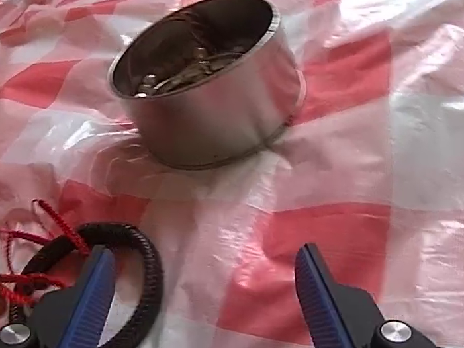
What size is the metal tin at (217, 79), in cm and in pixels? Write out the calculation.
Real size ~ 8.4 cm
Edges: (133, 121), (287, 45)
Size in the image = sqrt((287 - 133)**2 + (121 - 45)**2) = 172 px
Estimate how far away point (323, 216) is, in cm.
15.1
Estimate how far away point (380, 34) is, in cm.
20.2
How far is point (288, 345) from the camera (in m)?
0.12
